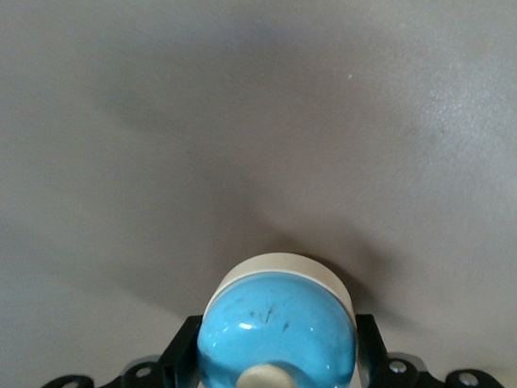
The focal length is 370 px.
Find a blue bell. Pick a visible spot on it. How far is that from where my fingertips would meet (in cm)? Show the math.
Where the fingertips would meet: at (280, 329), depth ≈ 16.4 cm
Blue bell: at (277, 346), depth ≈ 11.4 cm
Ahead = object depth - fingertip depth = 11.4 - 16.4 = -5.0 cm
Right of the fingertips ≈ 0.3 cm
Down from the fingertips ≈ -1.3 cm
Total distance = sqrt(ahead^2 + right^2 + down^2) = sqrt((-5.0)^2 + 0.3^2 + (-1.3)^2) = 5.2 cm
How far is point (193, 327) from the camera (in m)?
0.143
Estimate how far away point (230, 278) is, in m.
0.140
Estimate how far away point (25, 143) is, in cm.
15.7
